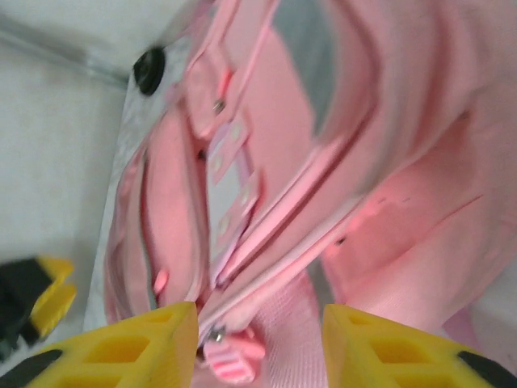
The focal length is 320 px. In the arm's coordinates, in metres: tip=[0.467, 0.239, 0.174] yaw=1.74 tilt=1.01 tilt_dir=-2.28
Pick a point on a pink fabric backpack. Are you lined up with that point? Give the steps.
Pink fabric backpack: pixel (329, 158)
Going straight down, the gripper lands at: (375, 309)
Offset right in the picture ≈ 0.004 m
Offset up in the picture ≈ 0.061 m
Picture right, in the arm's axes = (cos(yaw), sin(yaw)) = (cos(1.74), sin(1.74)) = (-0.168, 0.986)
Picture up, in the arm's axes = (-sin(yaw), cos(yaw)) = (-0.986, -0.168)
Move = offset right × picture right + offset up × picture up = 0.004 × (-0.168, 0.986) + 0.061 × (-0.986, -0.168) = (-0.061, -0.006) m
Goal = tip + move = (0.467, 0.239) + (-0.061, -0.006) = (0.406, 0.233) m
Length of the move = √((-0.061)² + (-0.006)²) = 0.061 m
Lined up (within 0.02 m)? 0.061 ≥ 0.02, so no
